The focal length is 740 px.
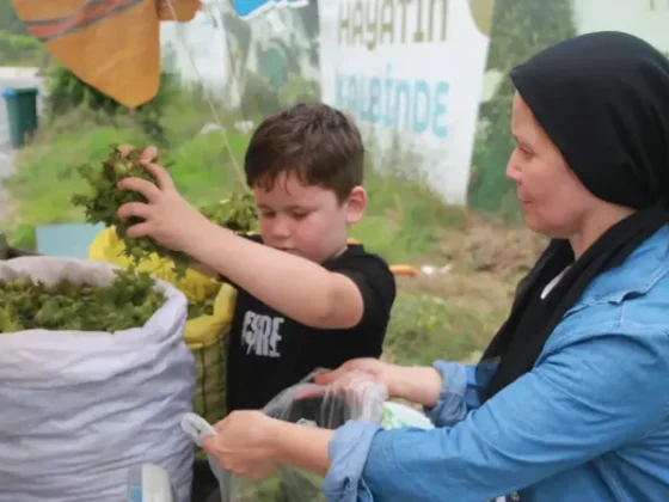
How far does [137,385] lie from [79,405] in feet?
0.33

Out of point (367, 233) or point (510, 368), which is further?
point (367, 233)

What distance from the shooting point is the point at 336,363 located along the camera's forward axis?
55.7 inches

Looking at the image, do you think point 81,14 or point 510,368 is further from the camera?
point 81,14

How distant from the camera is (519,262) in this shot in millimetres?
3082

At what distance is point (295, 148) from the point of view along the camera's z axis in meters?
1.32

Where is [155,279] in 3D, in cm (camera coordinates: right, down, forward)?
(-36, 6, 147)

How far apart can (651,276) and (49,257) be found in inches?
47.2

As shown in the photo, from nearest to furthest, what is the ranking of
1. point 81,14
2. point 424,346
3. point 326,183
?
point 326,183
point 81,14
point 424,346

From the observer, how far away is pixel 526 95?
0.91 metres

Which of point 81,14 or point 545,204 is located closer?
point 545,204

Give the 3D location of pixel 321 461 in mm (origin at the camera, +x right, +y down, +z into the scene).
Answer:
(-16, 268, 942)

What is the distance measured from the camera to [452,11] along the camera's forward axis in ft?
9.52

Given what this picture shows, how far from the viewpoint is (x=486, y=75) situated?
293cm

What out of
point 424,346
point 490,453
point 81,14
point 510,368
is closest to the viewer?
point 490,453

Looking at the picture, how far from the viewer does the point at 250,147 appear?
4.60 feet

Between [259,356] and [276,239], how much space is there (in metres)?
0.24

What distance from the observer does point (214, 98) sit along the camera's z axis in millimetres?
3243

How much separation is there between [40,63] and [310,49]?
3.79 feet

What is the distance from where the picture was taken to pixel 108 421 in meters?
1.24

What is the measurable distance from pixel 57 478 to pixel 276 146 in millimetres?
684

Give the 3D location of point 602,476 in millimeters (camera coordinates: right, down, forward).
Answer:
(337, 283, 945)

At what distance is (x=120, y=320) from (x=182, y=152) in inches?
78.4
